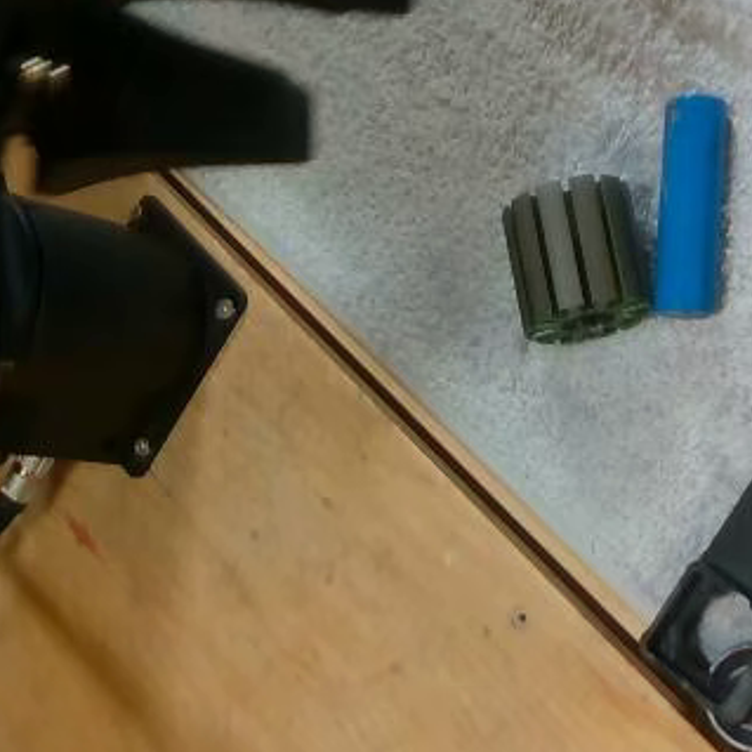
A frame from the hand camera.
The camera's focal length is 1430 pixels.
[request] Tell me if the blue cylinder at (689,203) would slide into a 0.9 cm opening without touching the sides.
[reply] Nope.
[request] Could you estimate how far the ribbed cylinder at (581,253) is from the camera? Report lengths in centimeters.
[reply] About 43.0 cm.
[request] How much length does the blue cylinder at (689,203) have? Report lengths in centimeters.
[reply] About 6.5 cm.
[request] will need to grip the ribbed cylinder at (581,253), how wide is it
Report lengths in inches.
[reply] About 1.7 in.
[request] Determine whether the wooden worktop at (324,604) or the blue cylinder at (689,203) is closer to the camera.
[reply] The blue cylinder.
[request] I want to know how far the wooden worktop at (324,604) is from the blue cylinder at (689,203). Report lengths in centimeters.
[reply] About 19.4 cm.
